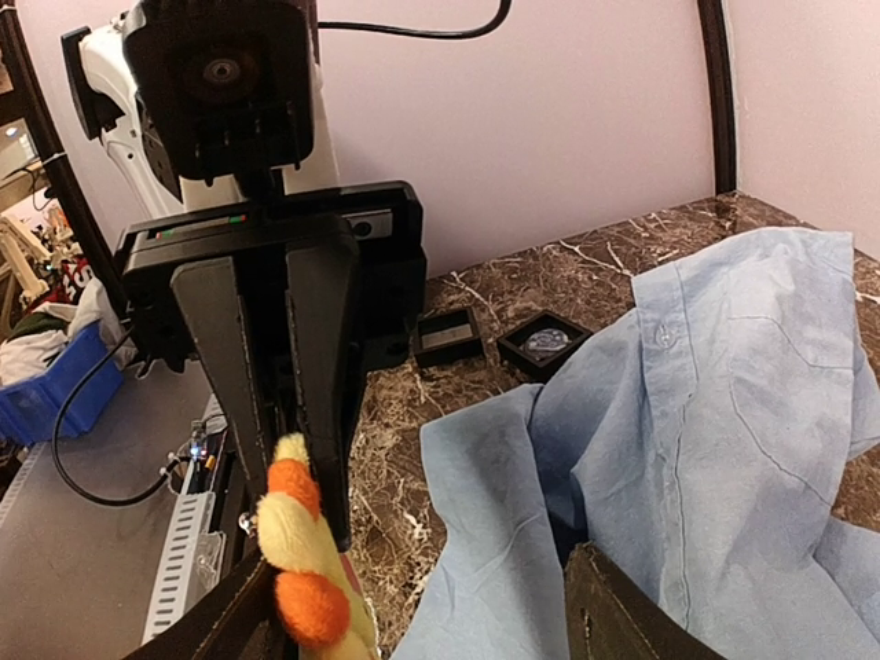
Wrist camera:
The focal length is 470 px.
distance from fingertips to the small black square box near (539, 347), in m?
Approx. 0.362 m

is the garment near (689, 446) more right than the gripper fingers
Yes

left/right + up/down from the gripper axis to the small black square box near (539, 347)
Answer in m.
0.104 m right and 0.115 m down

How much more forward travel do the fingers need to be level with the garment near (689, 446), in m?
Approx. 0.075 m

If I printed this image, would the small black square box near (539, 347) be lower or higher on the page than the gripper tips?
Higher

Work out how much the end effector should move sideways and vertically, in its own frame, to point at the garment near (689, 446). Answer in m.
0.110 m right and 0.032 m down

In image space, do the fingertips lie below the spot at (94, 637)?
No

